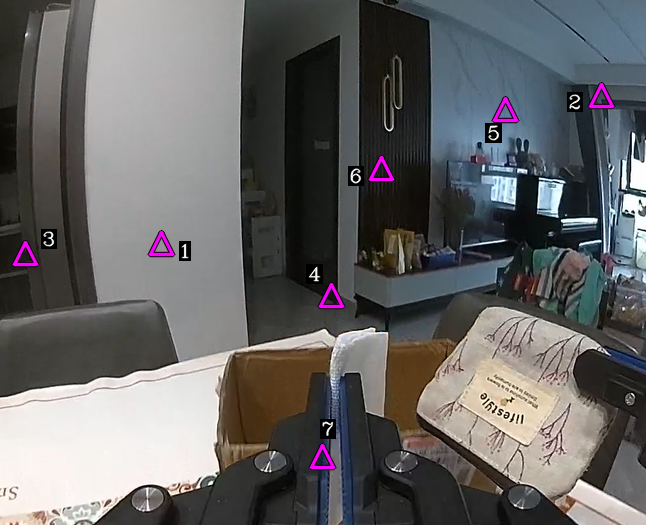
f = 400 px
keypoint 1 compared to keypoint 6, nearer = keypoint 1
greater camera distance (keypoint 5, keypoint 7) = keypoint 5
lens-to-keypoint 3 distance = 131 centimeters
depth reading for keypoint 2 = 366 centimeters
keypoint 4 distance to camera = 324 centimeters
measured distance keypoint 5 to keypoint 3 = 388 centimeters
